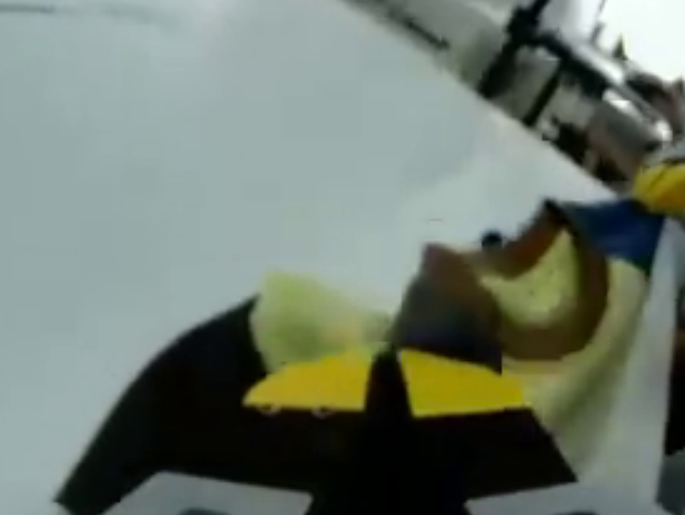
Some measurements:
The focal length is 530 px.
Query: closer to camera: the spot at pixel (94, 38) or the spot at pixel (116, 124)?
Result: The spot at pixel (116, 124).
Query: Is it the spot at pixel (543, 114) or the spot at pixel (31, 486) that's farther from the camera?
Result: the spot at pixel (543, 114)
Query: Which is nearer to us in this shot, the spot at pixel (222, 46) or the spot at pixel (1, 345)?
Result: Going with the spot at pixel (1, 345).
